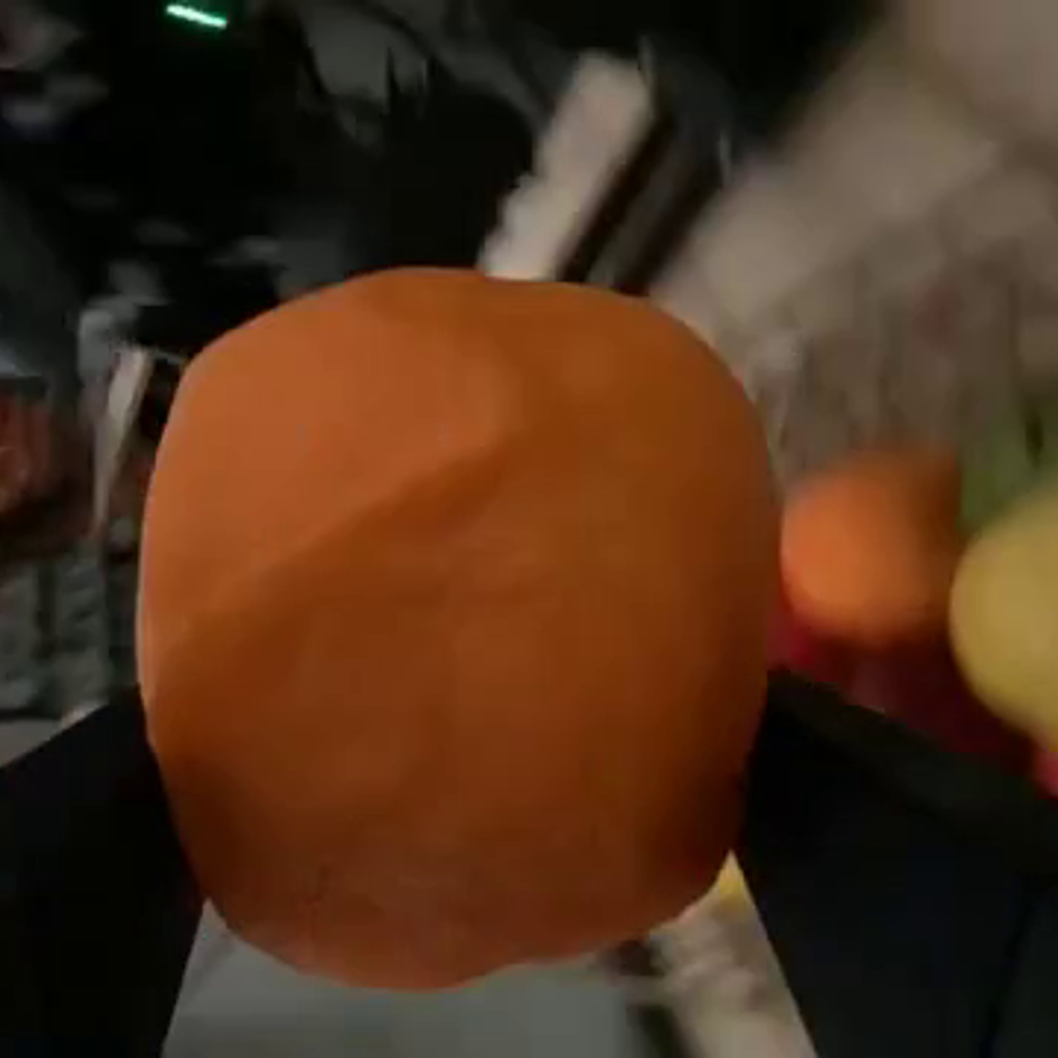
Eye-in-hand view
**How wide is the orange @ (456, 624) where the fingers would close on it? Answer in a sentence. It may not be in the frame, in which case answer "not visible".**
Measured across, the orange @ (456, 624) comes to 2.1 in.

